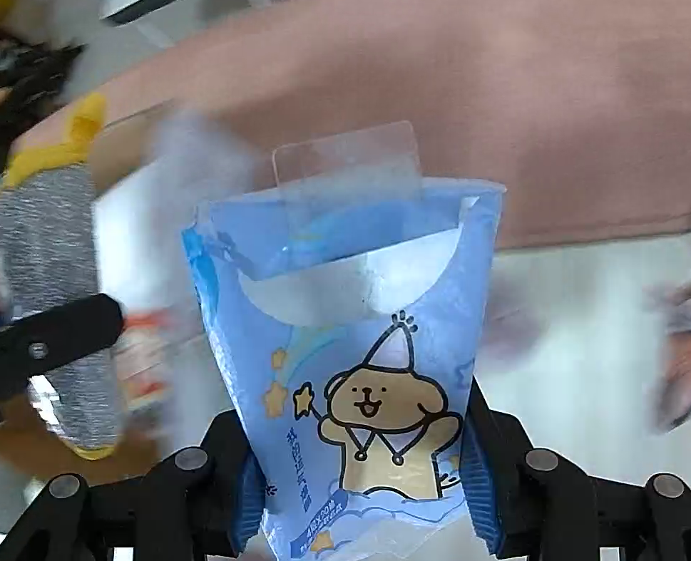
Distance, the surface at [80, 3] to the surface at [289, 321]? Best guess: 259.5cm.
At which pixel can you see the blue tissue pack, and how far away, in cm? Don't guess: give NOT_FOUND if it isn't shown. [361, 349], 9.2cm
